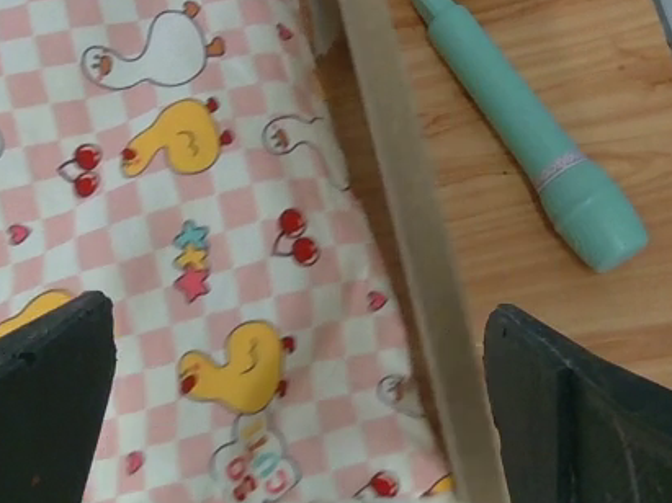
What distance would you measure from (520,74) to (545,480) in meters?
0.423

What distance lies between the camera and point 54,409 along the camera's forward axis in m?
0.116

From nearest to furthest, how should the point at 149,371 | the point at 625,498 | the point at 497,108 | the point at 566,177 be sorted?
the point at 625,498 < the point at 149,371 < the point at 566,177 < the point at 497,108

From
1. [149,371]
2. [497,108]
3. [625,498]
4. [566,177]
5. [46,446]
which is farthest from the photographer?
[497,108]

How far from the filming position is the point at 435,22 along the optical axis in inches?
19.01

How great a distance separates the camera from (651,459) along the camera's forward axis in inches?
2.82

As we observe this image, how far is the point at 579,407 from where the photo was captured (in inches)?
3.61

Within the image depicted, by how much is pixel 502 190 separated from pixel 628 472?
40.4 centimetres

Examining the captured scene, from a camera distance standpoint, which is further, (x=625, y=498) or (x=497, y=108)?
(x=497, y=108)

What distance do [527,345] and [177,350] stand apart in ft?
0.638

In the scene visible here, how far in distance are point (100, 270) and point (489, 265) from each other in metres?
0.260

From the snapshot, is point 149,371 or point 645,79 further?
point 645,79

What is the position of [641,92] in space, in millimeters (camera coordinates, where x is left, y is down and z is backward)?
(-207, -108, -473)

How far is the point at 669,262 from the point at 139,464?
0.340 m

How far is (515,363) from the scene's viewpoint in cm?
12.1

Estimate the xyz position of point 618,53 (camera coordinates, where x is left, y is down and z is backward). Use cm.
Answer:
(-19.6, -13.8, -48.2)

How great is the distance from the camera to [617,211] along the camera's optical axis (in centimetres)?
41.2

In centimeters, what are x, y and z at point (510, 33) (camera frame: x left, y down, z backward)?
(-12.5, -15.6, -49.6)

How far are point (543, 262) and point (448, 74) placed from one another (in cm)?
14.9

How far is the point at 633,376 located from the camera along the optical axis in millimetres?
97

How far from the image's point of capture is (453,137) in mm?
481

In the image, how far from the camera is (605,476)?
8.4cm

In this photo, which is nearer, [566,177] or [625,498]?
[625,498]
